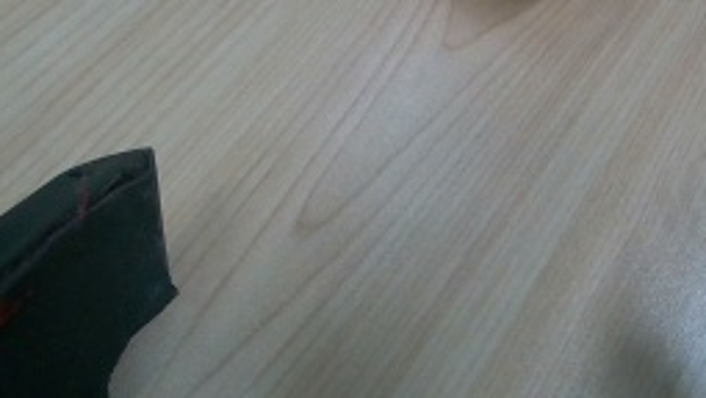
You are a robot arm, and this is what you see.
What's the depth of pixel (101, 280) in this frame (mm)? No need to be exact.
76 millimeters
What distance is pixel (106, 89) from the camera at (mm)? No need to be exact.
156 millimeters
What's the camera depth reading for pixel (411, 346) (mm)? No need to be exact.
113 millimeters
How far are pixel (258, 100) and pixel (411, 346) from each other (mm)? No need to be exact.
70 millimeters
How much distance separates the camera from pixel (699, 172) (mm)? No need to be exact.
121 millimeters
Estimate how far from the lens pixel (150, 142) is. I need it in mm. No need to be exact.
146 millimeters
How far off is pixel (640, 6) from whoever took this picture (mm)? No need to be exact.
143 millimeters
